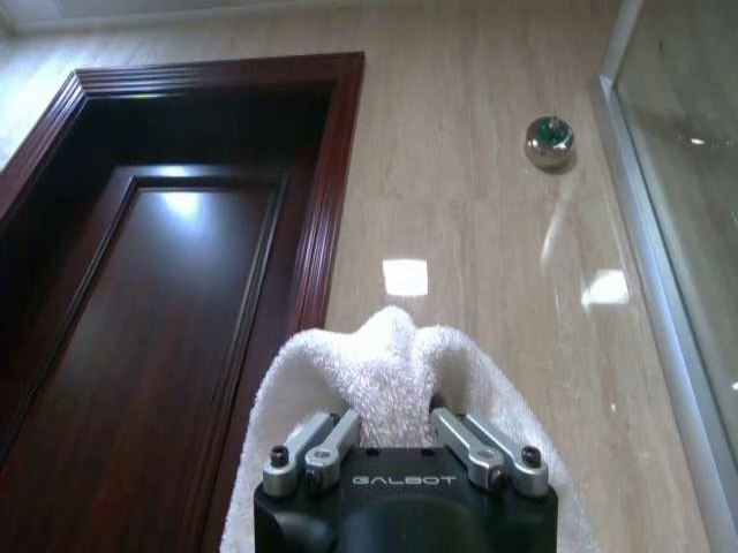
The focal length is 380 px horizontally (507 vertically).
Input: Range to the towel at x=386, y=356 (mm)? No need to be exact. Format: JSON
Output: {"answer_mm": 186}
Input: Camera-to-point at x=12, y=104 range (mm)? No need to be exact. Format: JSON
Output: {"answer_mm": 1068}
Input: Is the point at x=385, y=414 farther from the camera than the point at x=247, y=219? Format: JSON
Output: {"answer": false}
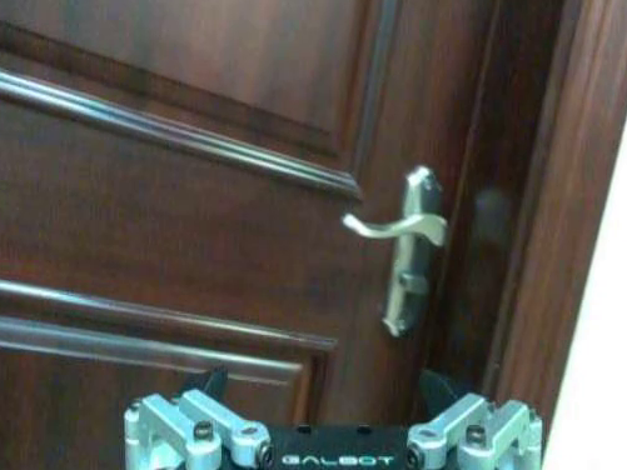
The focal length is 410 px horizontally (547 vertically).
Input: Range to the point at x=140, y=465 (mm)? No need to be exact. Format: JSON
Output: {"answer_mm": 154}
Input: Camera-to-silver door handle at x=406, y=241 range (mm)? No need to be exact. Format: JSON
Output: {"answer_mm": 456}
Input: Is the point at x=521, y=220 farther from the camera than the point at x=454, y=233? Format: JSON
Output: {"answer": false}
